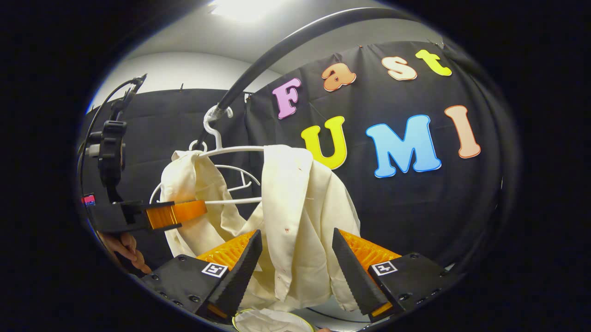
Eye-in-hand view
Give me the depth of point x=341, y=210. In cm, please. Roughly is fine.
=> It's 22 centimetres away.
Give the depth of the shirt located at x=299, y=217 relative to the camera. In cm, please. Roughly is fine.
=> 17 centimetres or so.
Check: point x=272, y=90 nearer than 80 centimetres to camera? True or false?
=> False.
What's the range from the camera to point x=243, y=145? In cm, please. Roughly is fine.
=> Estimated at 117 centimetres.
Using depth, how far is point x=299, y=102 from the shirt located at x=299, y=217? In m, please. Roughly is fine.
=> Just about 0.94 metres.
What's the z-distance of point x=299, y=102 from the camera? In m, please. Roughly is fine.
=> It's about 0.91 metres away.
